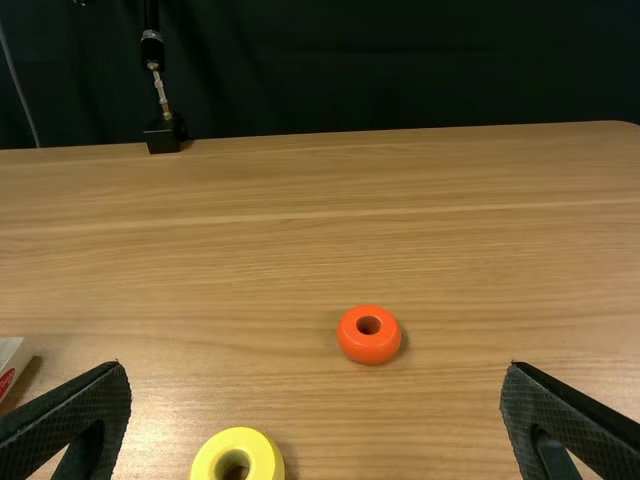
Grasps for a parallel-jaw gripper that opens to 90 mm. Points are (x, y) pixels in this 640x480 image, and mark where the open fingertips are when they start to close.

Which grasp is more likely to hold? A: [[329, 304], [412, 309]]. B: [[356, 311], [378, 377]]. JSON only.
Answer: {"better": "B", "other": "misses"}

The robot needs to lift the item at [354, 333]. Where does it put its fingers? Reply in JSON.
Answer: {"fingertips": [[323, 337], [414, 345]]}

